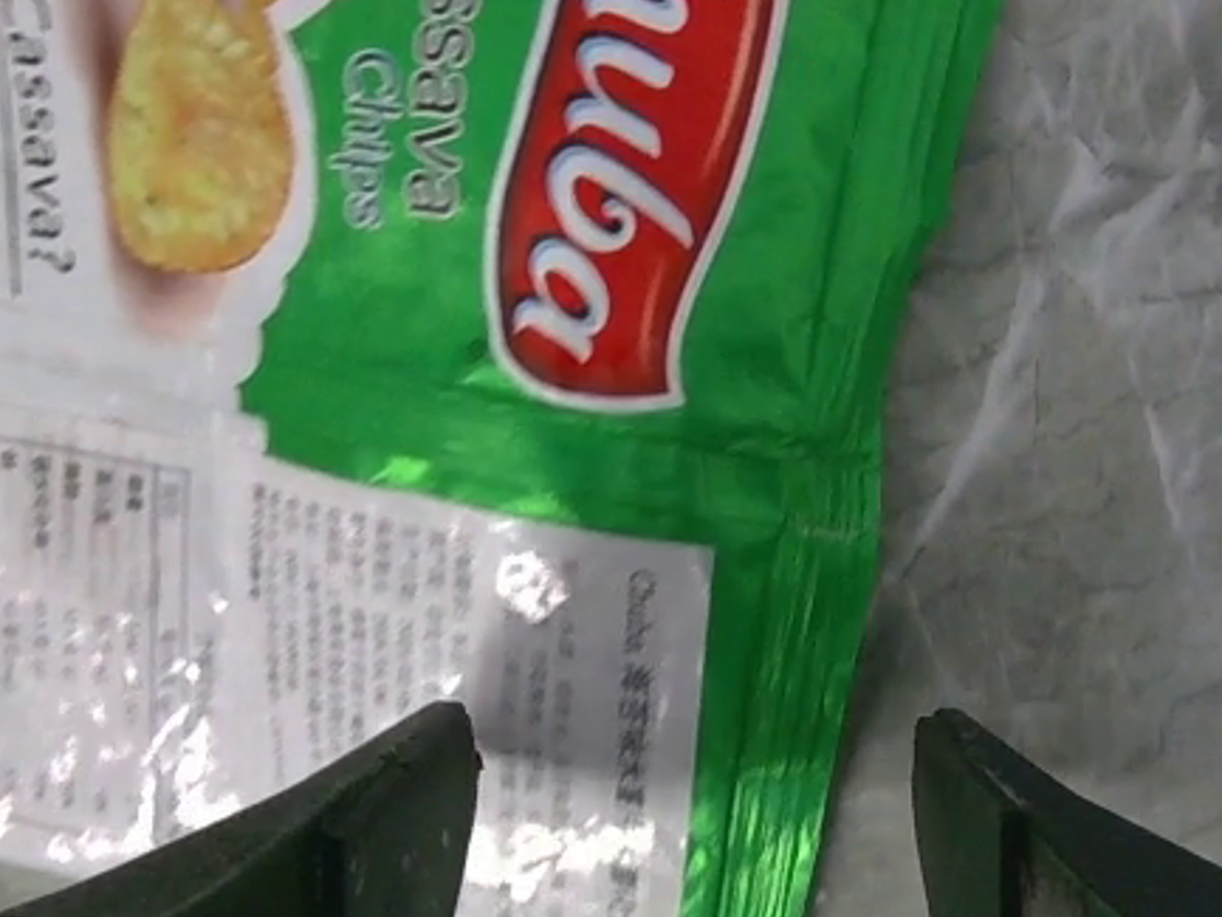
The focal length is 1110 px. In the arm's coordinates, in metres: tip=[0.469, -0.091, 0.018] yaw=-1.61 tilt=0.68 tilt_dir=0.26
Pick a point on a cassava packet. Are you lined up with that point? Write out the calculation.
Cassava packet: at (540, 218)
Where the gripper would land if it went straight down: (712, 718)
Offset right in the picture ~ -0.019 m
Offset up in the picture ~ 0.063 m
Picture right, in the arm's axes = (cos(yaw), sin(yaw)) = (cos(-1.61), sin(-1.61)) = (-0.039, -0.999)
Picture up, in the arm's axes = (-sin(yaw), cos(yaw)) = (0.999, -0.039)
Move = offset right * picture right + offset up * picture up = -0.019 * (-0.039, -0.999) + 0.063 * (0.999, -0.039) = (0.064, 0.017) m
Target = tip + move = (0.469, -0.091) + (0.064, 0.017) = (0.533, -0.074) m
Length of the move = sqrt(0.064**2 + 0.017**2) = 0.066 m
Lined up (within 0.02 m)? 0.066 >= 0.02, so no
